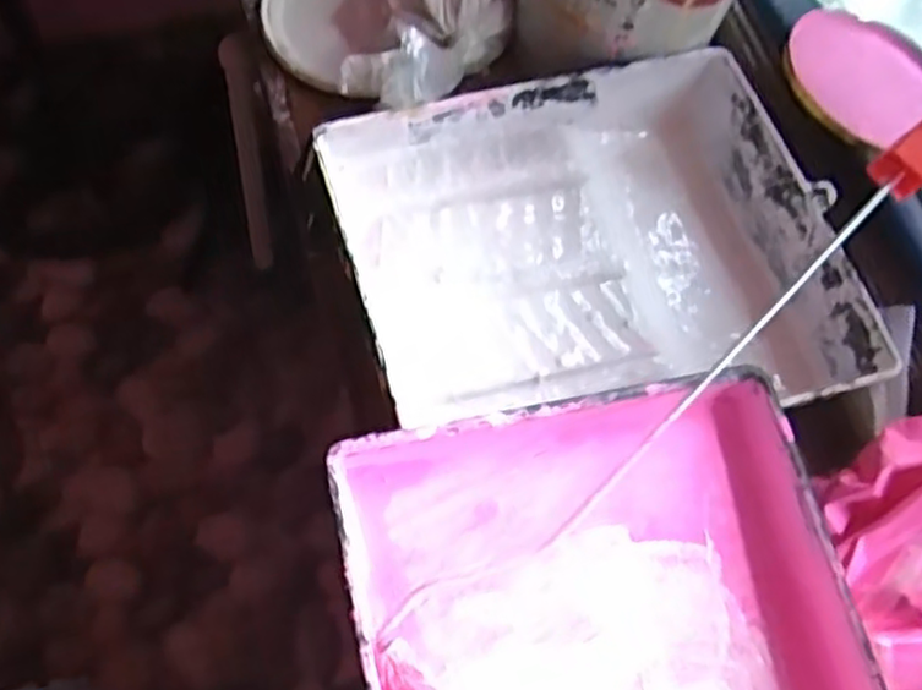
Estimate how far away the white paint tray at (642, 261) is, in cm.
65.0
